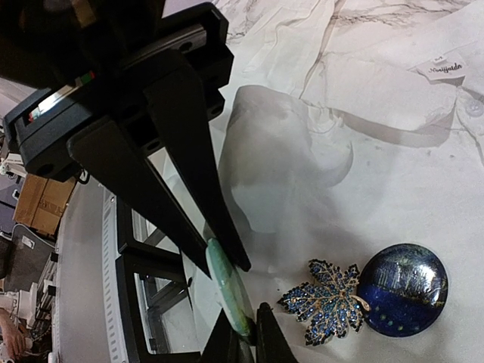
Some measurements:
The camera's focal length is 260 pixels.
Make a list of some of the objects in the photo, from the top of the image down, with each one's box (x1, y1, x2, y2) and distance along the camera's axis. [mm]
- cardboard box: [14, 174, 76, 235], 687 mm
- dark blue round pendant: [357, 244, 448, 337], 94 mm
- blue leaf brooch: [278, 259, 370, 346], 108 mm

